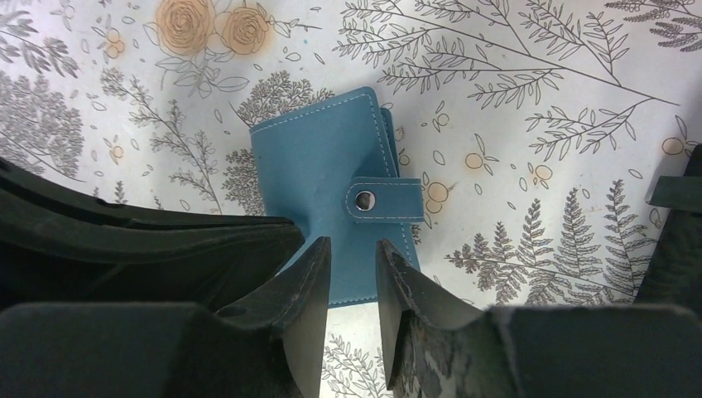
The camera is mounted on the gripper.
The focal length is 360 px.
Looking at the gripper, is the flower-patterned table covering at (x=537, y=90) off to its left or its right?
right
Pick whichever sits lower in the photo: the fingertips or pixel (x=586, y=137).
the fingertips
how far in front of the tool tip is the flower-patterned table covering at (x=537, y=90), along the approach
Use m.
0.072
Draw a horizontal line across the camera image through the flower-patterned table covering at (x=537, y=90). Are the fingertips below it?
yes
